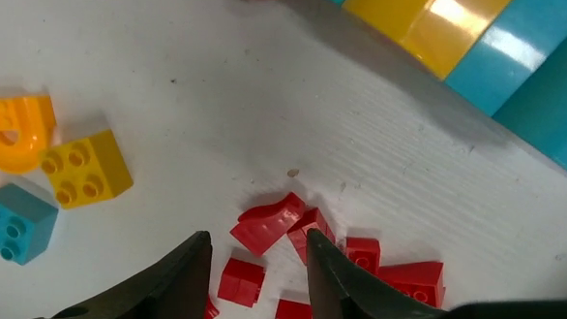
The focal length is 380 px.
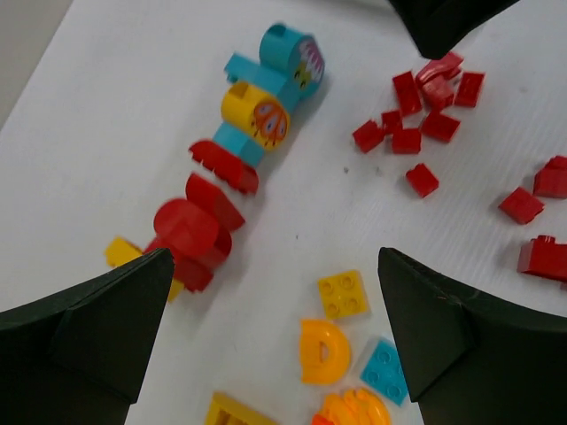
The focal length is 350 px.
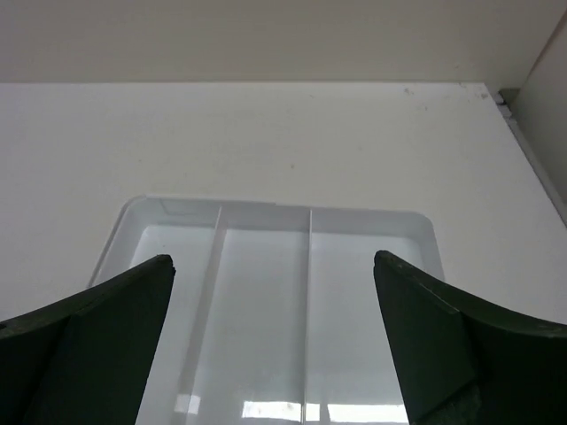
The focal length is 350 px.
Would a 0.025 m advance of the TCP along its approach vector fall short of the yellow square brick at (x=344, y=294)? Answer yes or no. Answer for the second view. yes
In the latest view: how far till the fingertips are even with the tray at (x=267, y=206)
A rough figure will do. 0.13 m
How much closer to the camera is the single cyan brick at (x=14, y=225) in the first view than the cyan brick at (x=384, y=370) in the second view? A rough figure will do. 0.04 m
